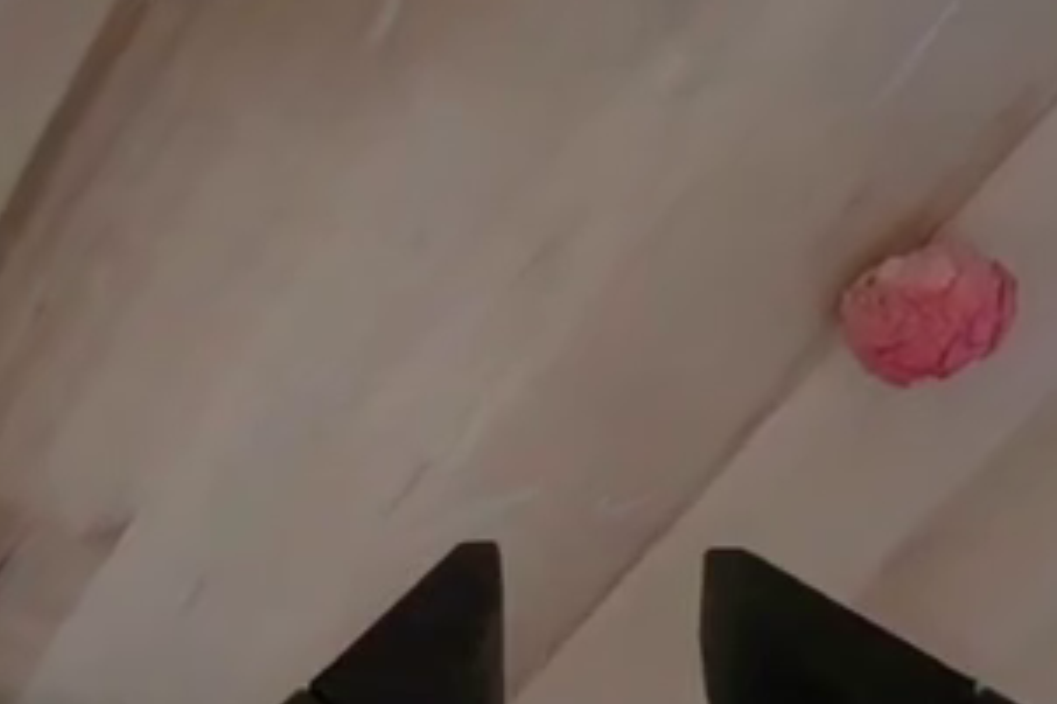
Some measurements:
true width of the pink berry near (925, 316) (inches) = 1.1
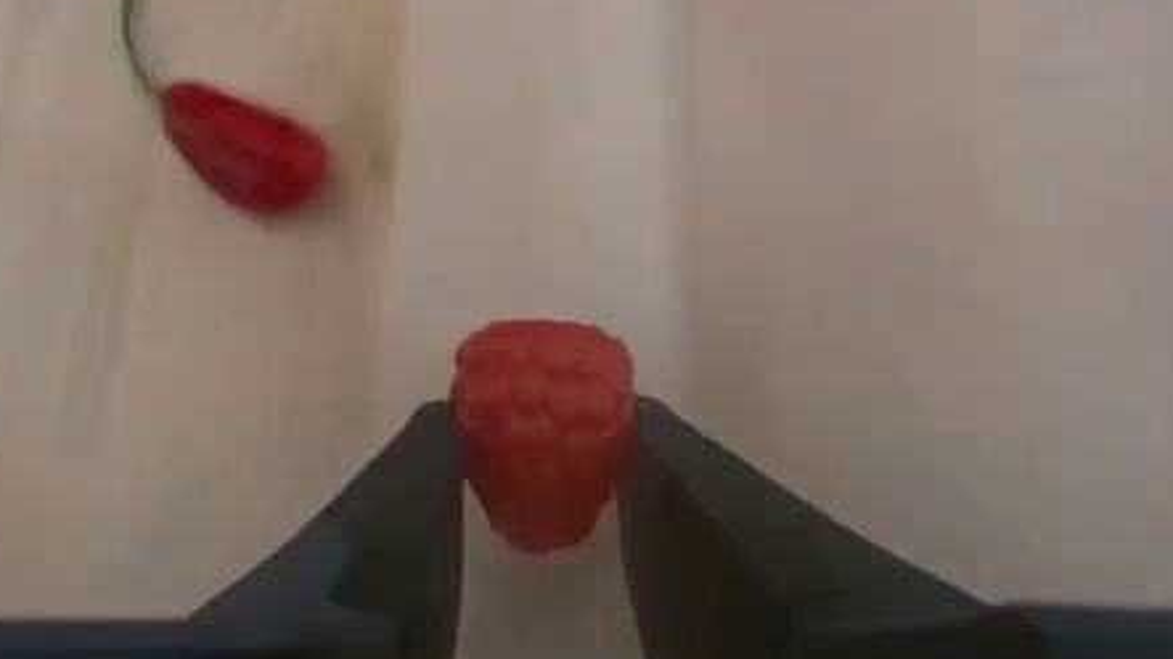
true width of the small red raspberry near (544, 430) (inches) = 0.7
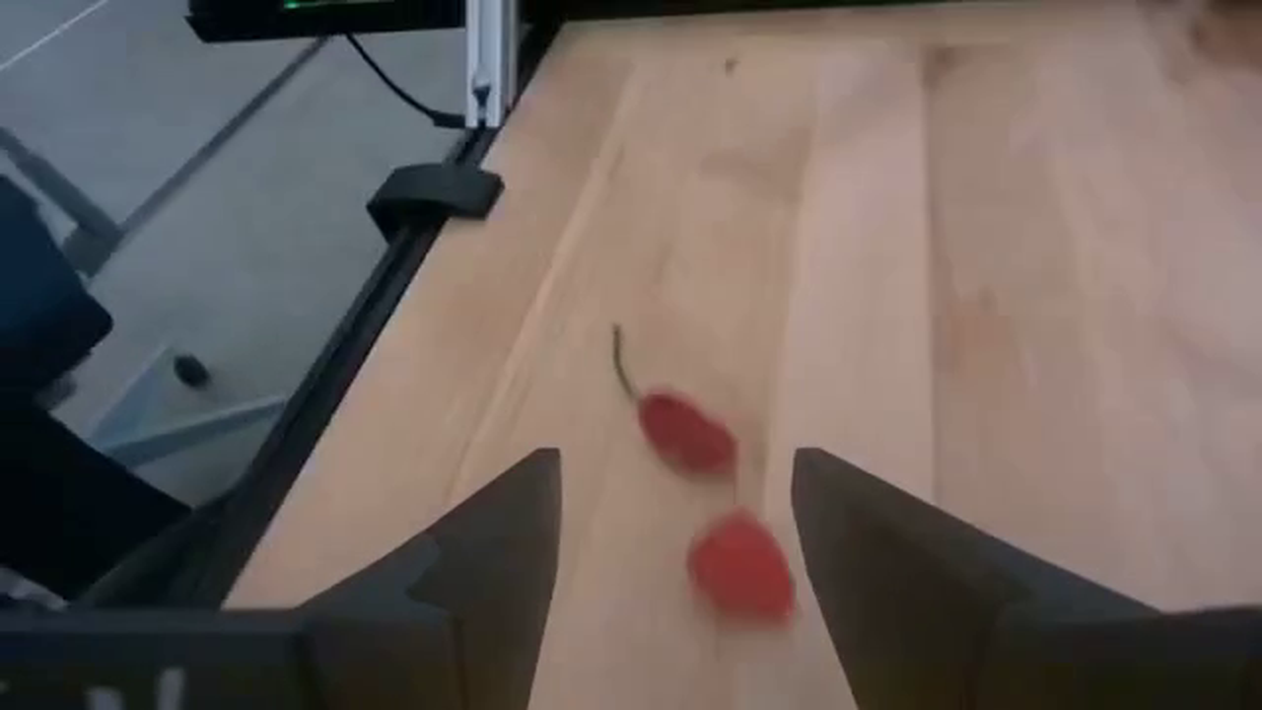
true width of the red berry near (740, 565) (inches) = 1.1
